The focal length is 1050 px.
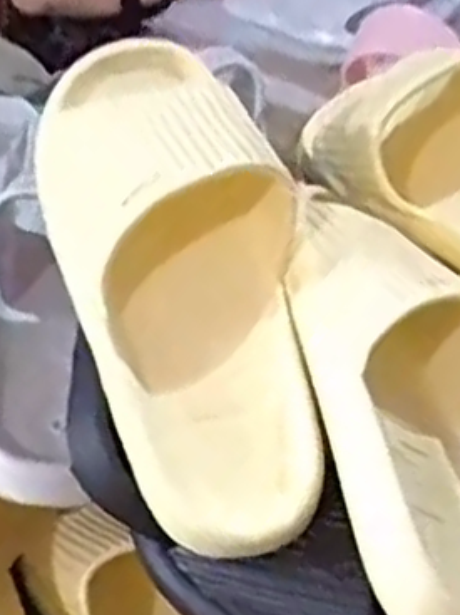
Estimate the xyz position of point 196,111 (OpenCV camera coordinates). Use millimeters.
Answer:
(-16, -90, 495)

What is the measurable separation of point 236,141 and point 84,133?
0.239 ft

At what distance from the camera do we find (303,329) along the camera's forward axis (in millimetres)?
468

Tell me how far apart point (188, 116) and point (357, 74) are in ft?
1.523

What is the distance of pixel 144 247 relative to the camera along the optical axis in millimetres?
451

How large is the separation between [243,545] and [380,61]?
2.015 feet

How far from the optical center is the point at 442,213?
520 mm

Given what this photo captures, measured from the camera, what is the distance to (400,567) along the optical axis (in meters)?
0.400

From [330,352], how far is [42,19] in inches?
45.99

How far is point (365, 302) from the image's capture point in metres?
0.470

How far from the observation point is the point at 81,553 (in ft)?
1.660

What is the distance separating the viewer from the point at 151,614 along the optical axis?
517mm

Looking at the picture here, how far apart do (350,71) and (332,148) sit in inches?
14.42

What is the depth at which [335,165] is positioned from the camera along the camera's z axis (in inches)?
23.08

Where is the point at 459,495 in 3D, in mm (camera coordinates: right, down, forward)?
(100, 82, 463)

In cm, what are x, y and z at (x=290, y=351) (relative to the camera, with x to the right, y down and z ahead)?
(2.6, 1.9, 46.6)

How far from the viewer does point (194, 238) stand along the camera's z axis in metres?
0.458

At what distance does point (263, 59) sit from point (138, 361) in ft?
2.844
